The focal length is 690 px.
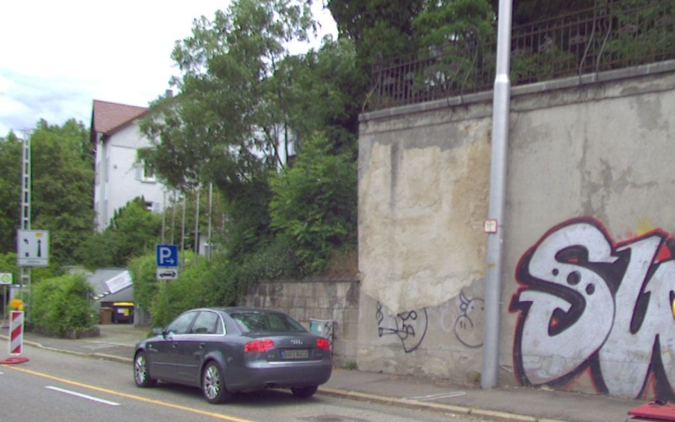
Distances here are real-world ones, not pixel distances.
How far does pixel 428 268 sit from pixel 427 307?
65cm

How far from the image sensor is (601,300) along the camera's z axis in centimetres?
929

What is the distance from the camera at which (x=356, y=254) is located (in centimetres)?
1371

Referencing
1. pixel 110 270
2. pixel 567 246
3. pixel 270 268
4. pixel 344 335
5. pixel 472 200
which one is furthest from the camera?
pixel 110 270

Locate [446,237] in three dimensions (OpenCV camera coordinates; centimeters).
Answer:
(186, 43, 1163)

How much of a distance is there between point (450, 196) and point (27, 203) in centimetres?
4530

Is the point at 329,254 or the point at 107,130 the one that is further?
the point at 107,130

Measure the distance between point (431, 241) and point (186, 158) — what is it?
29.4 ft

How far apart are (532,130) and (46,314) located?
83.4ft

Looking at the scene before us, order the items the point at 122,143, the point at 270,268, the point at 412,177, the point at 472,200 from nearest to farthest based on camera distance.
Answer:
the point at 472,200, the point at 412,177, the point at 270,268, the point at 122,143

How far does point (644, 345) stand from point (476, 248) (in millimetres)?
3209

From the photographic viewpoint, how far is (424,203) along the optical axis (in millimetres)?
12115

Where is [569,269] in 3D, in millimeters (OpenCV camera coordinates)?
(3378, 813, 9733)

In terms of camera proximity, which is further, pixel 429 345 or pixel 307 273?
pixel 307 273

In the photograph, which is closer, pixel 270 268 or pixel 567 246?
pixel 567 246

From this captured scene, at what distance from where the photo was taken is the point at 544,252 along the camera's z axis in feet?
33.0

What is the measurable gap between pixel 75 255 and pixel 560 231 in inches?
1729

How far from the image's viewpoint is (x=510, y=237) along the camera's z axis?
34.6 feet

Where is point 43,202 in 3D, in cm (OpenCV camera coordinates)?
(-1962, -41, 5001)

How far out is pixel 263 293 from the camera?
16222 mm

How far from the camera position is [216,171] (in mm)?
16558

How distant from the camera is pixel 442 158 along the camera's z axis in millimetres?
11807

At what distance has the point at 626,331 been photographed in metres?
8.98
